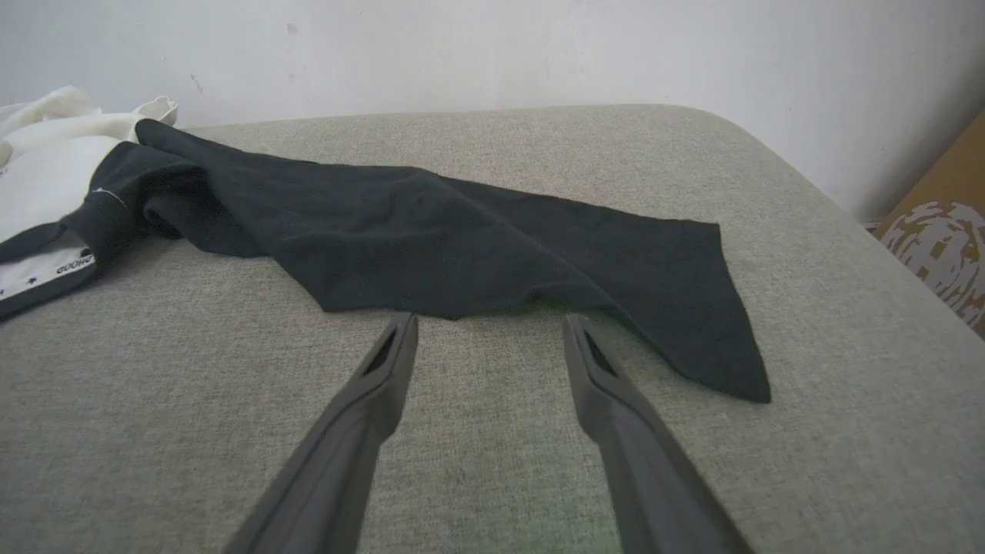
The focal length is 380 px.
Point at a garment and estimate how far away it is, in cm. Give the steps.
Location: (405, 239)
Edge pixels: (81, 205), (741, 303)
Size in pixels = √((741 - 81)² + (303 - 205)²) = 667 px
Actual size ≈ 30.4 cm
Distance from the camera = focal length × actual size / size in pixels = 380 × 30.4 / 667 = 17.3 cm
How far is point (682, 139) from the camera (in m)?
0.31
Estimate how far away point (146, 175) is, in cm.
17.5
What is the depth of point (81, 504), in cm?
11.4
